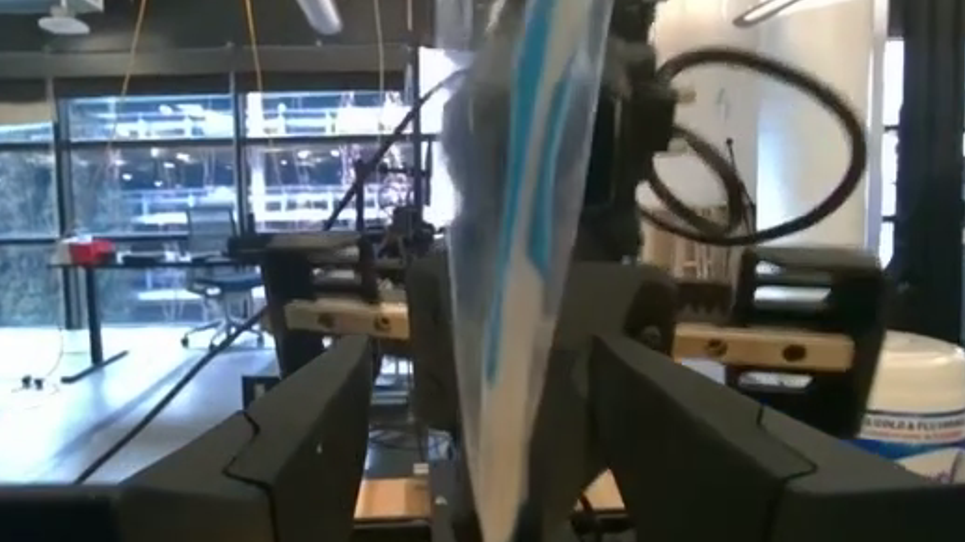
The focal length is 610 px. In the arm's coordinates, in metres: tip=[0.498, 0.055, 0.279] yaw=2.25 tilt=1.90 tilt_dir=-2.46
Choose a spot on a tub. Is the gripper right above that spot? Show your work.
Tub: at (930, 403)
Where the gripper would land: (491, 495)
Offset right in the image: about 0.291 m
Offset up in the image: about 0.256 m
Image right, in the arm's axes = (cos(yaw), sin(yaw)) = (cos(2.25), sin(2.25)) = (-0.628, 0.778)
Image up, in the arm's axes = (-sin(yaw), cos(yaw)) = (-0.778, -0.628)
Move = offset right * image right + offset up * image up = 0.291 * (-0.628, 0.778) + 0.256 * (-0.778, -0.628) = (-0.382, 0.066) m
New position = tip + move = (0.498, 0.055) + (-0.382, 0.066) = (0.116, 0.121) m
Length of the move = sqrt((-0.382)^2 + 0.066^2) = 0.388 m
Lined up (within 0.02 m)? 0.388 >= 0.02, so no
